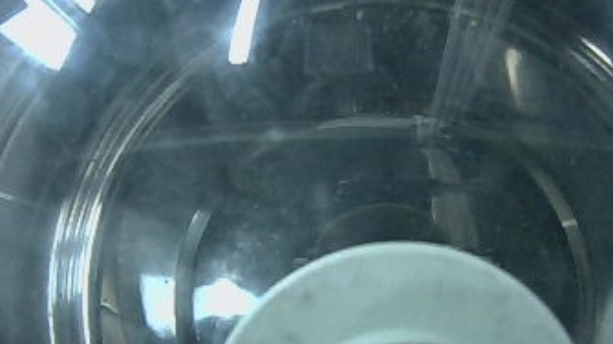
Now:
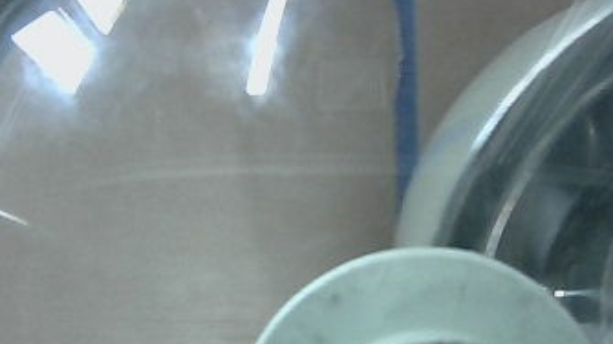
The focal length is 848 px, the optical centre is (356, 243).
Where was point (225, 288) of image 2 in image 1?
out of view
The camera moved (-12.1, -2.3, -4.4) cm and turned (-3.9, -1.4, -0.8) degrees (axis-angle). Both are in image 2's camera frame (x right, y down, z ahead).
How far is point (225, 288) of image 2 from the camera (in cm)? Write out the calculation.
Same point in image 1: out of view, so can't triangulate
Depth by eye ≈ 36.4 cm
